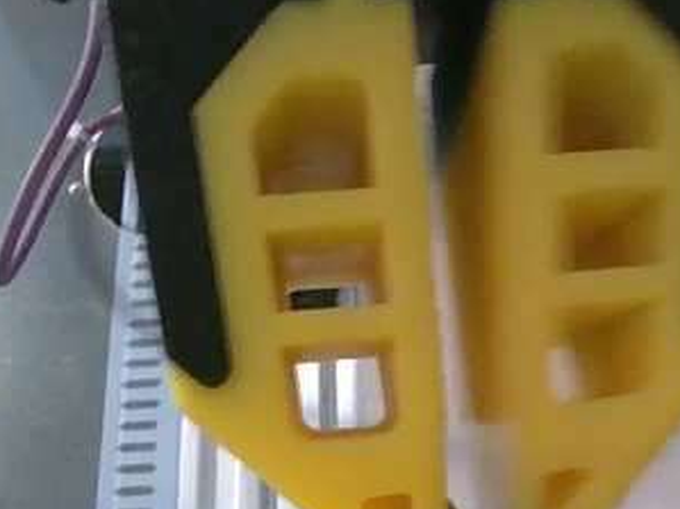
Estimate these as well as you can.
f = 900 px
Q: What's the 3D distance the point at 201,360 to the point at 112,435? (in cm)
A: 39.3 cm.
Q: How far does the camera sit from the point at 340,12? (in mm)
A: 80 mm.
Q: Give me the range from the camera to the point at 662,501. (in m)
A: 0.402 m.
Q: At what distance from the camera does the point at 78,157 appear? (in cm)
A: 52.6 cm.
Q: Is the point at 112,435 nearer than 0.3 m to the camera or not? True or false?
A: False.
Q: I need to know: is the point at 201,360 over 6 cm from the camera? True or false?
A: True.
